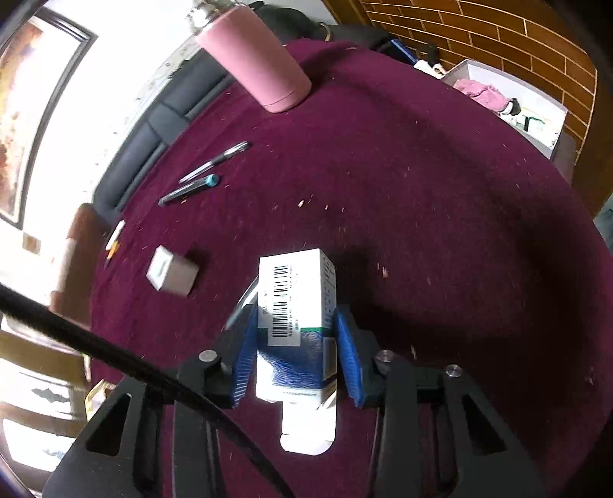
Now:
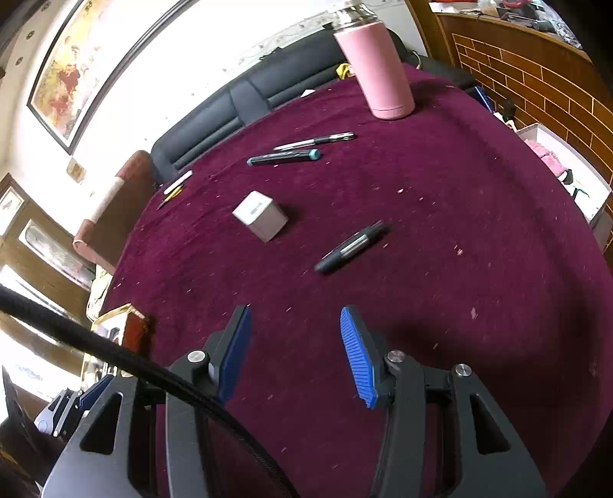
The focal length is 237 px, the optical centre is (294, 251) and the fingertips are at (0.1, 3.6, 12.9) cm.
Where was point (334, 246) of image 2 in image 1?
[242, 296]
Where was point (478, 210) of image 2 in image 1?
[403, 202]
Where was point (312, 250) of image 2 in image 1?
[224, 300]
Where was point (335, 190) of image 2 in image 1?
[235, 220]
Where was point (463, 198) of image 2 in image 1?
[380, 192]
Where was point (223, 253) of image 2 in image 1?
[156, 315]
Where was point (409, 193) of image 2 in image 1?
[311, 204]
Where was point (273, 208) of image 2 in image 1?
[177, 264]
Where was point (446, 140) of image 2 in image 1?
[353, 115]
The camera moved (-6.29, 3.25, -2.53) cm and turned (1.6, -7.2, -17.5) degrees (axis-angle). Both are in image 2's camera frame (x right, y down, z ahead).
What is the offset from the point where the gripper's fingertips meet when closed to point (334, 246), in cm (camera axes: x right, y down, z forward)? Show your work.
Match in image 1: (242, 296)
Lens distortion: small
Without the rotation = (242, 296) rotated by (-1.6, 7.2, 17.5) degrees = (260, 289)
Parallax in x = 260 − 334 = -74 px
Pixels from centre = 260 − 294 = -34 px
Depth = (focal length × move right − pixels from centre × move ahead) / parallax = (237 × (-6.29) − (-34) × (-2.53)) / (-74) = (-1490.73 − 86.02) / (-74) = -1576.75 / (-74) = 21.3 cm
Right of the camera = (x − centre x) × depth / focal length = (334 − 294) × 21.3 / 237 = 3.6 cm
Down from the camera = (y − centre y) × depth / focal length = (246 − 251) × 21.3 / 237 = -0.4 cm
Offset = (right, down, depth) − fingertips = (3.6, -0.4, 21.3) − (0.1, 3.6, 12.9) = (3.5, -4.0, 8.4) cm
Between the fingers? no
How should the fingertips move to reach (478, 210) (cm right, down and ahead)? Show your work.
Match in image 1: (403, 202)
Lens distortion: too large to triangulate
Depth ≈ 14.9 cm
Right of the camera ≈ 15.2 cm
Down from the camera ≈ -3.4 cm
Offset = (right, down, depth) − fingertips = (15.2, -3.4, 14.9) − (0.1, 3.6, 12.9) = (15.1, -7.0, 2.0) cm
Between the fingers? no
